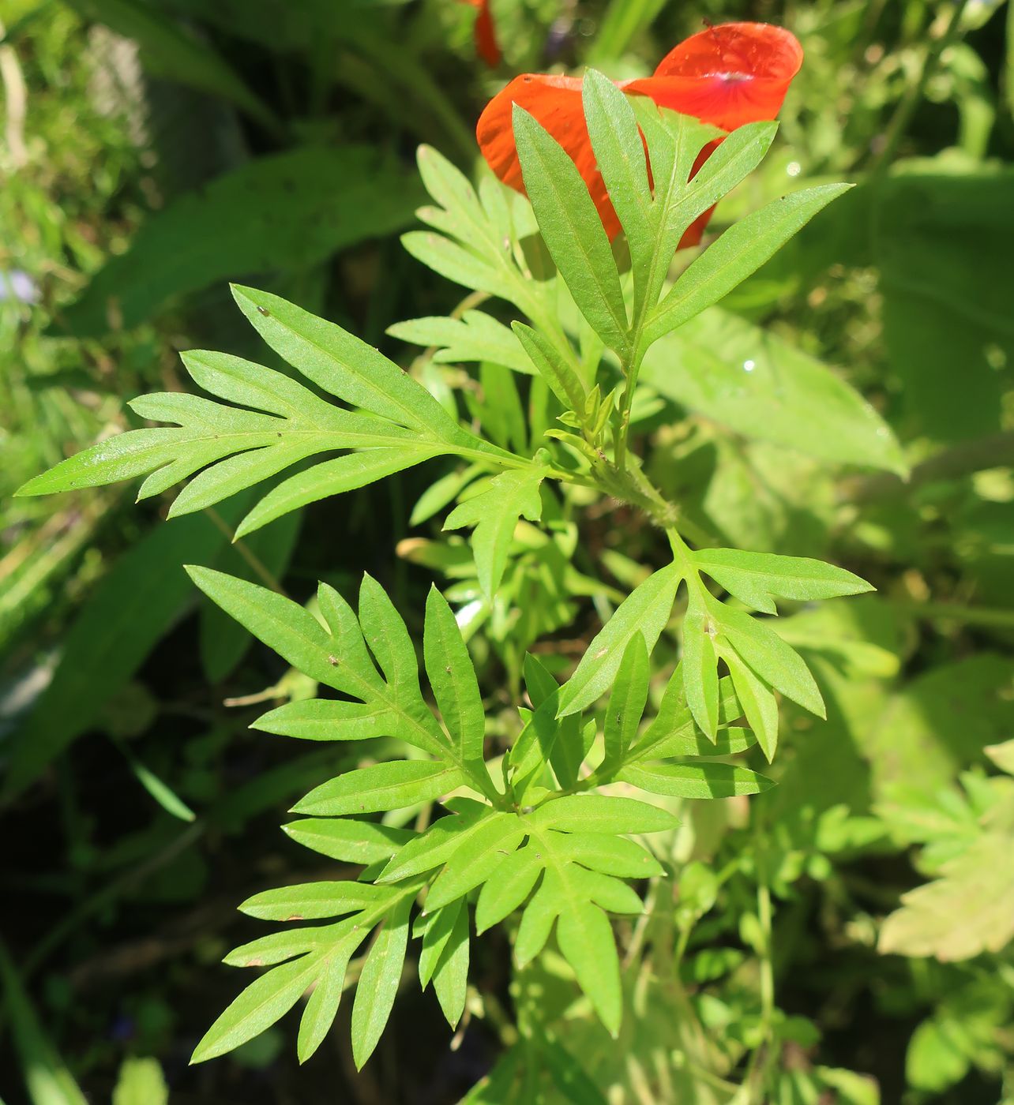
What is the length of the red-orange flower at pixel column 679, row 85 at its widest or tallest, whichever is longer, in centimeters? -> 6.4cm
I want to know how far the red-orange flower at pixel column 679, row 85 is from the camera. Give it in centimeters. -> 26.0cm
